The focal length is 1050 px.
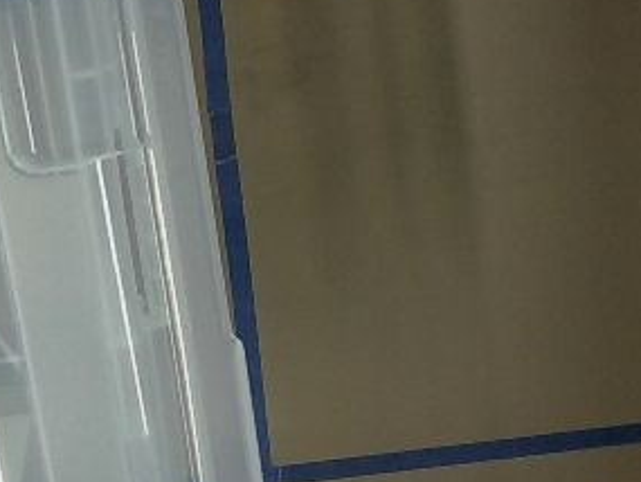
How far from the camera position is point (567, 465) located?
0.528 metres

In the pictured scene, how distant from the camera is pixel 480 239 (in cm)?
49.3

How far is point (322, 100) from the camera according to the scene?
467 millimetres

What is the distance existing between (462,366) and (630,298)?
8.4 centimetres

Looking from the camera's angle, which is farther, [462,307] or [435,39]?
[462,307]

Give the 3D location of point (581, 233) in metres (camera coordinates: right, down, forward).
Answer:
(0.118, -0.004, 0.498)

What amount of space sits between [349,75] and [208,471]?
0.691 ft

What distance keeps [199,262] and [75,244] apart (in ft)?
0.226

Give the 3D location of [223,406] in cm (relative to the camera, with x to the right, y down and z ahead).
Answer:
(-2.8, 4.8, 31.0)

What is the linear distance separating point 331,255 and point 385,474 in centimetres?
11.1

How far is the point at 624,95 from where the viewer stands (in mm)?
484

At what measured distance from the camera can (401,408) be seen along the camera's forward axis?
510 mm

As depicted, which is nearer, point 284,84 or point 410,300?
point 284,84

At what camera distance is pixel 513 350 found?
0.509 metres

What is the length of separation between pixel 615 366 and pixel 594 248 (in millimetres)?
58

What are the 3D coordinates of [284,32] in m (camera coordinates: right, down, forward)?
(-0.015, -0.091, 0.456)

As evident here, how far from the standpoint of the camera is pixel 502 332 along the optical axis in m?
0.506

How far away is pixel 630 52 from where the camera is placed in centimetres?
47.9

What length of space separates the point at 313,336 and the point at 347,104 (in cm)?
10.9

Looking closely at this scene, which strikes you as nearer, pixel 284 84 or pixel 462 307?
pixel 284 84

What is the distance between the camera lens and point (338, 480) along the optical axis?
1.691 ft
